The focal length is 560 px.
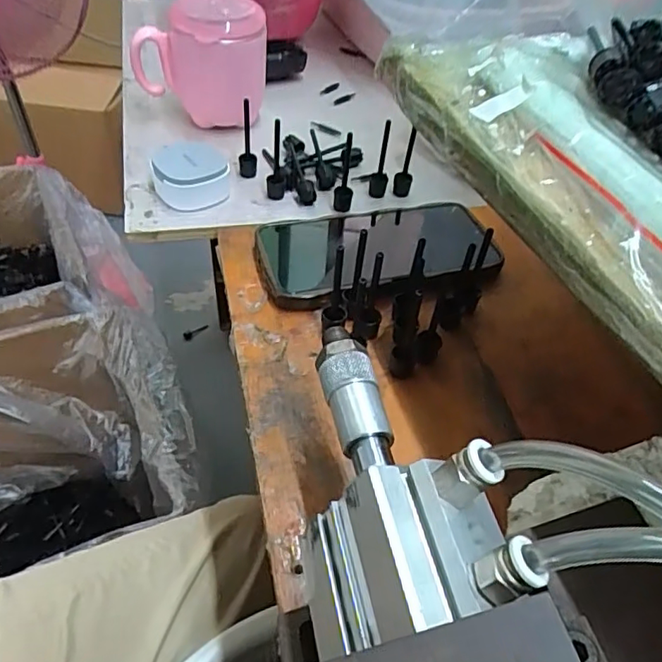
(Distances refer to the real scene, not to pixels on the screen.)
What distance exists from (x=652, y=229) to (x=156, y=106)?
18.30 inches

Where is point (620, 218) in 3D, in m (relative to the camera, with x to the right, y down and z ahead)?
(0.099, -0.038, 0.191)

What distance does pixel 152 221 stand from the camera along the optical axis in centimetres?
41.6

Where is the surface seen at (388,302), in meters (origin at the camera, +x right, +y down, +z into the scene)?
(0.036, -0.018, 0.352)

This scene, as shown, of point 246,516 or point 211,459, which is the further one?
point 211,459

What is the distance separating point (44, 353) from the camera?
2.275ft

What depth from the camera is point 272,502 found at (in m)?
0.27

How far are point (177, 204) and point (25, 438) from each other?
482 mm

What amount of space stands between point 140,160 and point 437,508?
394 mm

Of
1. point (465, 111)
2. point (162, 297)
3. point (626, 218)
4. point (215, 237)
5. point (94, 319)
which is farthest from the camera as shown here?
point (162, 297)

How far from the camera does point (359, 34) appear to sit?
734 mm

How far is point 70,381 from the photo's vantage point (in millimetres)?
722

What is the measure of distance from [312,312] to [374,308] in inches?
1.62

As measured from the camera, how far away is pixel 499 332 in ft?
1.18

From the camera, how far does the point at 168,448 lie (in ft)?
1.89

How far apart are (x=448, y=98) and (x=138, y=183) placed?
275 mm

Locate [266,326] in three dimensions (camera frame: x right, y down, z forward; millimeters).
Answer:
(-40, -3, 350)

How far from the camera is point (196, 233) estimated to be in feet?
1.37

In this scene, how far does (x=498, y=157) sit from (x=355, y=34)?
59.4 cm

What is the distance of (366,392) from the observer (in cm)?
23.4

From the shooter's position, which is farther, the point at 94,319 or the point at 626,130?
the point at 94,319

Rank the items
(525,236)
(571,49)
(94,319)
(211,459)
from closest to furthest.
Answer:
(525,236)
(571,49)
(94,319)
(211,459)

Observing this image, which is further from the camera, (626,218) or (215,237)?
(215,237)
